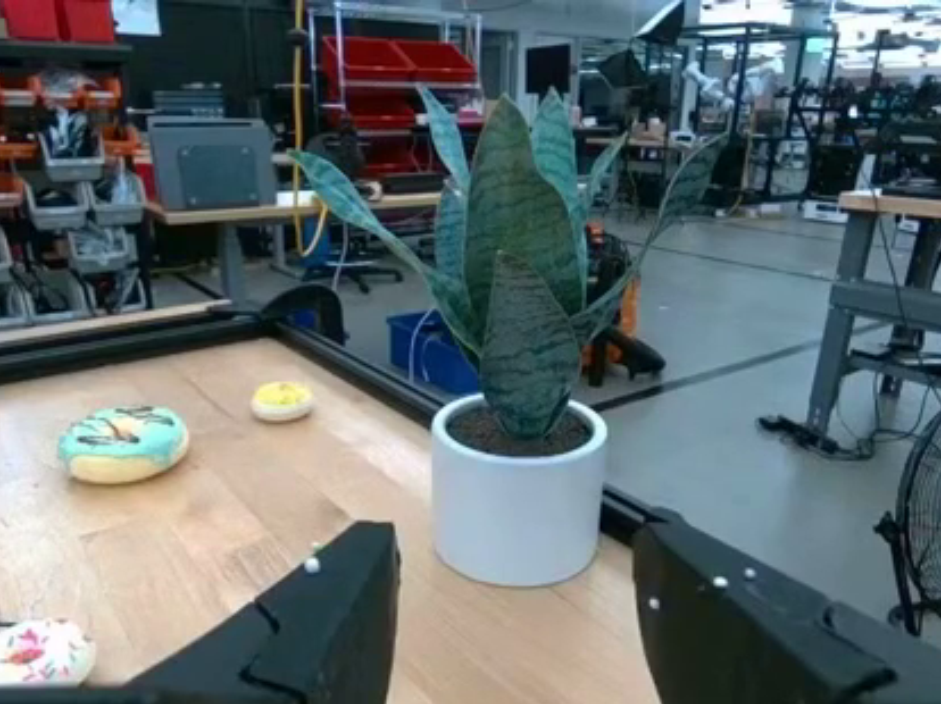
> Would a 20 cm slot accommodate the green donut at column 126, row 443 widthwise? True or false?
true
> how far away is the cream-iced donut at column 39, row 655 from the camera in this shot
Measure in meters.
0.301 m
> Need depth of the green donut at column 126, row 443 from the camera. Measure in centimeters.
48.2 cm
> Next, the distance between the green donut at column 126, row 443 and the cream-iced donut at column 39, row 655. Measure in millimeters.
202 mm
